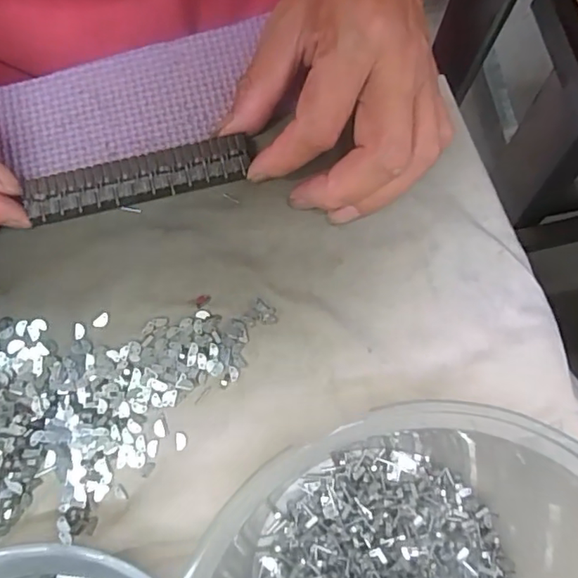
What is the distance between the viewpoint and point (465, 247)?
0.817 feet

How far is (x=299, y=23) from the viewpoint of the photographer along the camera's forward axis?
22.7 centimetres

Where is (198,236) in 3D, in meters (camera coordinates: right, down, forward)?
(-0.040, -0.023, 0.247)

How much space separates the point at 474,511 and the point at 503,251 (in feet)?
0.367

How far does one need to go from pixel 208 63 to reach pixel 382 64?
97mm

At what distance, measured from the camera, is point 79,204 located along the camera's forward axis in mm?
239

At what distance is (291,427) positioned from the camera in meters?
0.227

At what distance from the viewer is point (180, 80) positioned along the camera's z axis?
26.7 cm

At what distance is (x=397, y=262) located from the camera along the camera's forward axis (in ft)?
0.800

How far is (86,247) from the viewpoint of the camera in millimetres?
244

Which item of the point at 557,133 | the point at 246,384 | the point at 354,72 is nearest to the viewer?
the point at 354,72

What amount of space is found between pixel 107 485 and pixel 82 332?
0.062 meters

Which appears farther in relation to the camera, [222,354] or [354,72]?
[222,354]

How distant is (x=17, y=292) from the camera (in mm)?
235

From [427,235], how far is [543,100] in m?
0.618

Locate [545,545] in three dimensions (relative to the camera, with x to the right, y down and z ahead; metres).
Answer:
(0.100, 0.100, 0.220)

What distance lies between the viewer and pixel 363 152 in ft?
0.695

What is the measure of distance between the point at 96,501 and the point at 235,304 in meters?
0.095

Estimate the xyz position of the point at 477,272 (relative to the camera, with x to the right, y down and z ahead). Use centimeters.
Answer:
(8.3, -0.7, 24.7)

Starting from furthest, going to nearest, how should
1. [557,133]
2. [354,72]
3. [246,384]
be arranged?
1. [557,133]
2. [246,384]
3. [354,72]

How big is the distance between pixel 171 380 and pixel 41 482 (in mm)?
62

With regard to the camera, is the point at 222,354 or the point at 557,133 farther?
the point at 557,133
